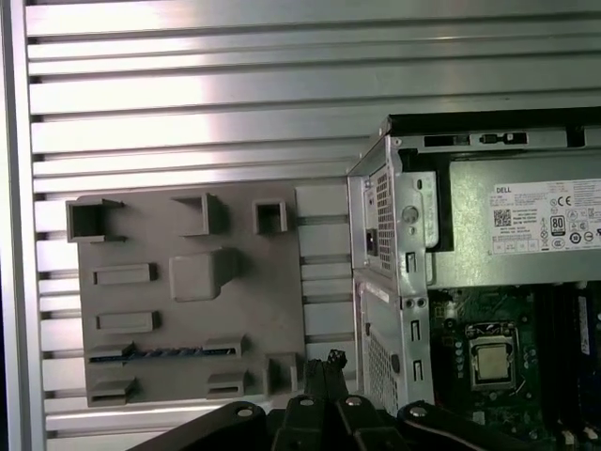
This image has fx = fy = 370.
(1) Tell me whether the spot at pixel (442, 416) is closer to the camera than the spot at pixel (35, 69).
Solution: yes
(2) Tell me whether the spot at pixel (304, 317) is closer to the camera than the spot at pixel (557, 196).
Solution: no
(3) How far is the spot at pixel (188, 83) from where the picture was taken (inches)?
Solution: 14.7 inches
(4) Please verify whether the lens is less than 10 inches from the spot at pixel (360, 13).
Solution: no
